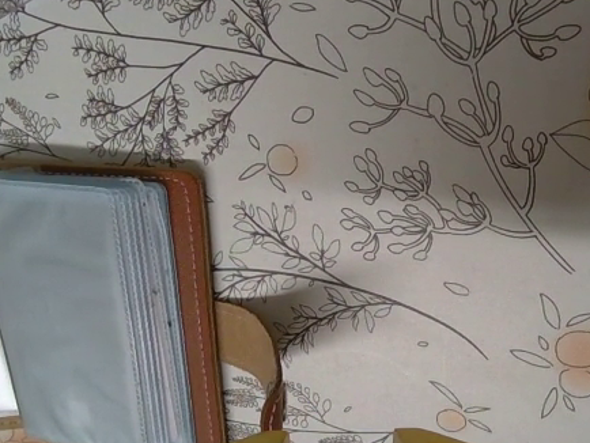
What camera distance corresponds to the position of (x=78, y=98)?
168 mm

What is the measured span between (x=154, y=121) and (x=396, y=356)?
3.87 inches

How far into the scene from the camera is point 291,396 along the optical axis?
16.8 cm

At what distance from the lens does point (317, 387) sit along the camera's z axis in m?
0.164

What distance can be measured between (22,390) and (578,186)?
189 millimetres

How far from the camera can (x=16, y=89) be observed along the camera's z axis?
0.575 feet

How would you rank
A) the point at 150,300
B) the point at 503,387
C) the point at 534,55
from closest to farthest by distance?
1. the point at 534,55
2. the point at 503,387
3. the point at 150,300

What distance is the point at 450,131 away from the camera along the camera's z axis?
0.426 ft

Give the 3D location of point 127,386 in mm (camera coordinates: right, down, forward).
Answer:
(-54, 54, 173)

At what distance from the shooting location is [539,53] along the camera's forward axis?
118 millimetres

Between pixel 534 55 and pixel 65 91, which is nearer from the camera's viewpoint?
pixel 534 55

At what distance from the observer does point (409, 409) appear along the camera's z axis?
15.4 centimetres

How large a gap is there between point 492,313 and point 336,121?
66mm

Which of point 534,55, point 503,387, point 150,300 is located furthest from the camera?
point 150,300

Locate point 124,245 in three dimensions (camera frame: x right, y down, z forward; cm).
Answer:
(-5.0, 0.7, 15.9)

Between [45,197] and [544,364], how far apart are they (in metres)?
0.150

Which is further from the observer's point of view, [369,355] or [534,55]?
[369,355]

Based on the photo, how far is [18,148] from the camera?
18.2 cm

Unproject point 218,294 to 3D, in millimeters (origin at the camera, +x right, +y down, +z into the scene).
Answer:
(-24, 23, 168)

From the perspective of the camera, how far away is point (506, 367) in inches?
5.49

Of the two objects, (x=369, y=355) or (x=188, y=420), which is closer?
(x=369, y=355)

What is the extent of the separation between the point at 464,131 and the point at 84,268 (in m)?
0.117
